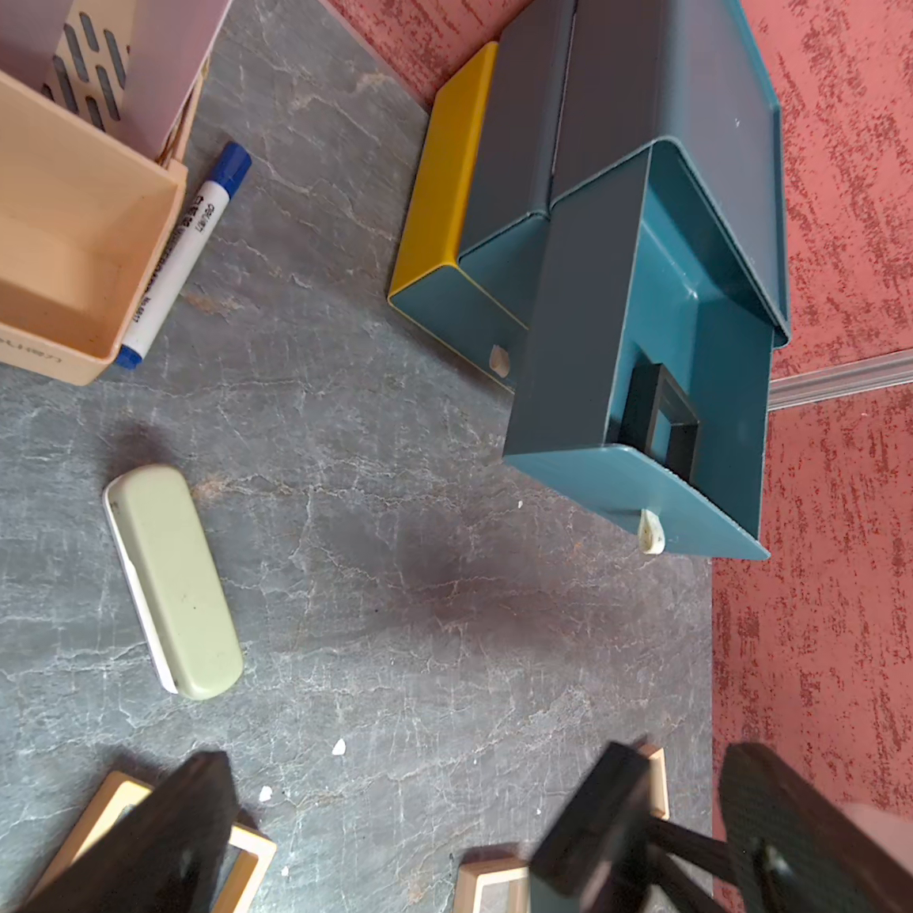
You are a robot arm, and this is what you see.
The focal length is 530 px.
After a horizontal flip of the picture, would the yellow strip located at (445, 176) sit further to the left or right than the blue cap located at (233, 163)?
left
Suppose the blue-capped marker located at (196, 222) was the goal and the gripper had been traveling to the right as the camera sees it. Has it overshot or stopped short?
overshot
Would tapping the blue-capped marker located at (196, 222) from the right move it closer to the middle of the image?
no
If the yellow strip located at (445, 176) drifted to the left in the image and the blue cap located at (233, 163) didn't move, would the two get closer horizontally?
yes
